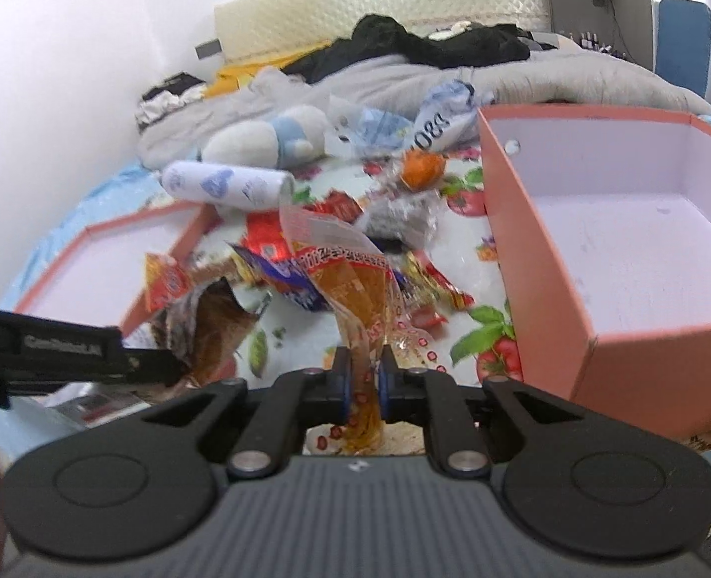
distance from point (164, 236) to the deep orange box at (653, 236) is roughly six hundred sixty millimetres
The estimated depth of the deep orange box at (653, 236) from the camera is three hundred one millimetres.
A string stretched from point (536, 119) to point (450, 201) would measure one hundred forty-eight millimetres.
